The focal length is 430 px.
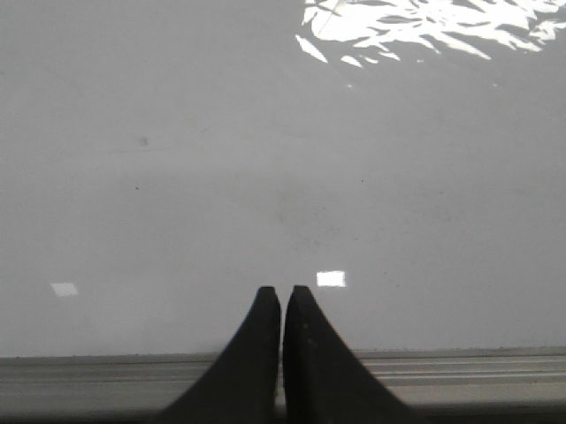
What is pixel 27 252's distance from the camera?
0.514 feet

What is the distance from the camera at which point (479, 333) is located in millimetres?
147

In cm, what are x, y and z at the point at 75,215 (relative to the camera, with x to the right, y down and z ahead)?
(-7.6, 0.8, 16.0)

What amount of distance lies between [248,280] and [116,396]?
5.4 centimetres

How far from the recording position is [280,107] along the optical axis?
166mm

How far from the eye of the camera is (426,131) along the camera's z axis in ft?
0.548

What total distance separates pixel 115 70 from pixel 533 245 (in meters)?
0.168

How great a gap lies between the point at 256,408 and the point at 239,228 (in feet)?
0.319

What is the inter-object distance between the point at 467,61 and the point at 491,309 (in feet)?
0.312

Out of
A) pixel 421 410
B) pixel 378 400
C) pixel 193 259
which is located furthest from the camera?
pixel 193 259

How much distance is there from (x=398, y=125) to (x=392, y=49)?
3.1 centimetres

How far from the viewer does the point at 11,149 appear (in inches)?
6.49

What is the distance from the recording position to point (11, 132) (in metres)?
0.166

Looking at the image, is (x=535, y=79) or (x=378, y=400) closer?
(x=378, y=400)

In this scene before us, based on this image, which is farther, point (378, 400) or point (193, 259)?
point (193, 259)

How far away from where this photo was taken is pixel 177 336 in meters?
0.149

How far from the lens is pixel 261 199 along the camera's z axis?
0.161m

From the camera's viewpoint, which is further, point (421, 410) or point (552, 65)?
point (552, 65)

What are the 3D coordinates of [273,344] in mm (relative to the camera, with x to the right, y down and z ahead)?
(-2, 29, 85)

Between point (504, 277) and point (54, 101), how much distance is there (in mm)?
177

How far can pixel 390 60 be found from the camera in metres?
0.172

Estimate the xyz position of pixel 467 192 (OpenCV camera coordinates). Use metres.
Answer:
(0.068, -0.001, 0.163)

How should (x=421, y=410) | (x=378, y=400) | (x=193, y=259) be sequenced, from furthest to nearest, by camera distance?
(x=193, y=259) → (x=421, y=410) → (x=378, y=400)
